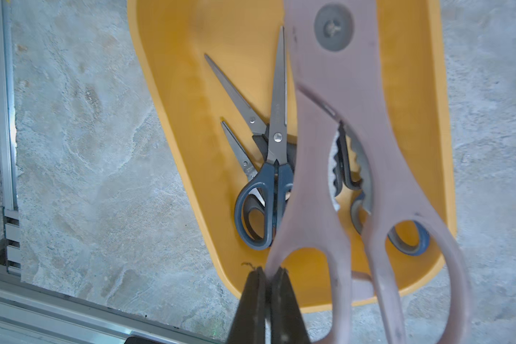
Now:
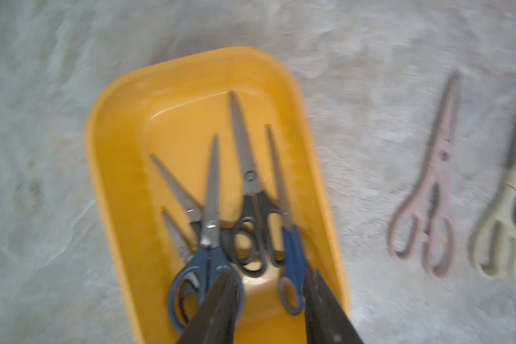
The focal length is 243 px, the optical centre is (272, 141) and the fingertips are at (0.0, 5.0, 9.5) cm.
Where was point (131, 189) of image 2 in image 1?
[187, 96]
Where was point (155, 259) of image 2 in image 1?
[218, 173]
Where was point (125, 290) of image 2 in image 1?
[193, 199]
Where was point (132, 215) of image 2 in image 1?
[190, 124]
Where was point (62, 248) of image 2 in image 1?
[127, 157]
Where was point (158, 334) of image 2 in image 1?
[227, 243]
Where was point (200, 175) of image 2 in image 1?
[263, 81]
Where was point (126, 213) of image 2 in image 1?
[185, 121]
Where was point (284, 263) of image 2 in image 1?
[359, 186]
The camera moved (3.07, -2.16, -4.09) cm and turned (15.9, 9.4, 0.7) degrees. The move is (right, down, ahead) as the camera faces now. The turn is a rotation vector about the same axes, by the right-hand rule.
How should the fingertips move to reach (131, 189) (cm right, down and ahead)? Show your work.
Same point in image 1: (187, 96)
Lens distortion: small, but non-square pixels can throw off triangulation
Estimated depth ≈ 21.3 cm
Right of the camera ≈ -12.3 cm
Down from the camera ≈ 3.9 cm
From the fingertips = (right, down, depth) − fingertips = (-12.3, 3.9, 21.3) − (0.0, 5.0, 9.5) = (-12.3, -1.1, 11.8) cm
If I closed now, would that point be between the fingertips? no
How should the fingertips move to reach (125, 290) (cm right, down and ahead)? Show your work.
Same point in image 1: (193, 199)
Lens distortion: small
With the camera's turn undone = (193, 199) rotated by (-15.9, -9.4, -0.7) degrees = (134, 287)
Disparity in x = 134 − 125 = 9 px, too small to triangulate
Estimated depth ≈ 17.3 cm
Right of the camera ≈ -10.4 cm
Down from the camera ≈ 9.9 cm
From the fingertips = (right, down, depth) − fingertips = (-10.4, 9.9, 17.3) − (0.0, 5.0, 9.5) = (-10.4, 4.9, 7.8) cm
If I closed now, would that point be between the fingertips? no
